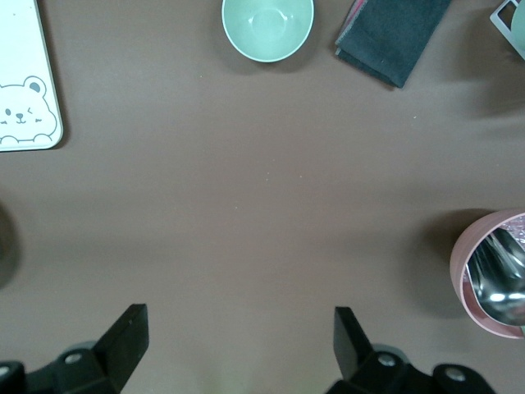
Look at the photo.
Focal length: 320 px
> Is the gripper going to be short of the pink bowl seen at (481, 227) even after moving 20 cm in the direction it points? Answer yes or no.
yes
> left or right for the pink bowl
right
